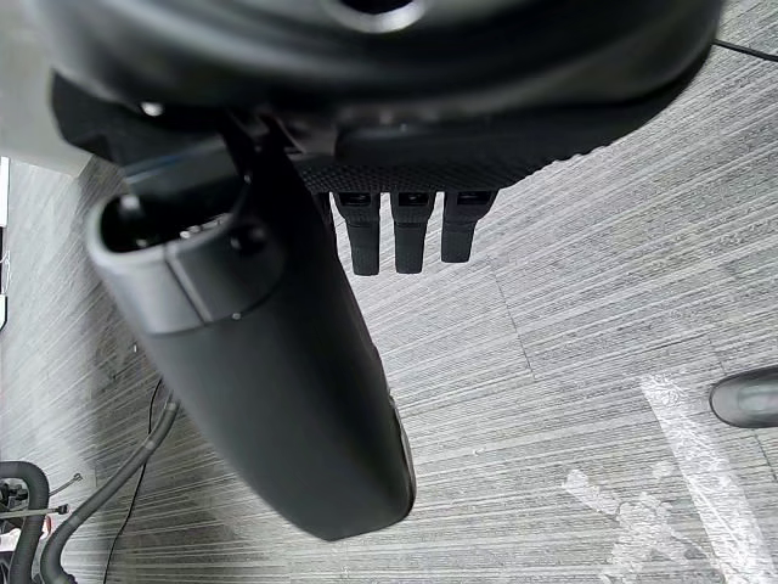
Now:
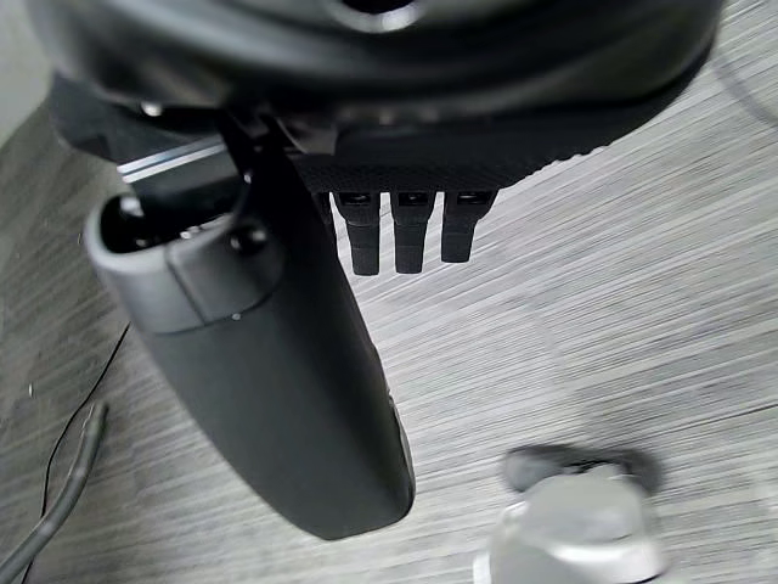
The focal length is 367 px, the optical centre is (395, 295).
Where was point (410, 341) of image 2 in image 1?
[404, 302]
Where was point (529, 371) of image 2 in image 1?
[491, 322]
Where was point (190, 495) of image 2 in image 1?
hidden
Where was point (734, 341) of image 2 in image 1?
[653, 289]
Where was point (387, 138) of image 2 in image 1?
on the gripper
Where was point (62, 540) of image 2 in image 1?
[169, 464]
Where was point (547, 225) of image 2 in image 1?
[507, 199]
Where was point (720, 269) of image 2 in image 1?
[644, 228]
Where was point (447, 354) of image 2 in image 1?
[431, 311]
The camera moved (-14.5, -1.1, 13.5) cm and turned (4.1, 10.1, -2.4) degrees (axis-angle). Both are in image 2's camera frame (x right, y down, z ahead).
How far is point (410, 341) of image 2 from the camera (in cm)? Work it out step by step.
Same point in image 1: (404, 302)
Lens distortion: small
With the camera's turn undone = (404, 302) rotated by (-4.1, -10.1, 2.4) degrees = (338, 328)
Disparity in x = 338 - 410 = -72 px
Pixels from centre = 338 - 395 = -57 px
Depth = (focal length * move right - pixels from centre * move ahead) / disparity = (367 * (-14.5) - (-57) * 13.5) / (-72) = (-5321.5 - (-769.5)) / (-72) = -4552 / (-72) = 63.2 cm
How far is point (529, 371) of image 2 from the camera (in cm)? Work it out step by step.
Same point in image 1: (491, 322)
Lens distortion: small
With the camera's turn undone = (491, 322) rotated by (-4.1, -10.1, 2.4) degrees = (423, 350)
Disparity in x = 423 - 529 = -106 px
Pixels from centre = 423 - 395 = 28 px
Depth = (focal length * move right - pixels from centre * move ahead) / disparity = (367 * (-14.5) - 28 * 13.5) / (-106) = (-5321.5 - 378) / (-106) = -5699.5 / (-106) = 53.8 cm
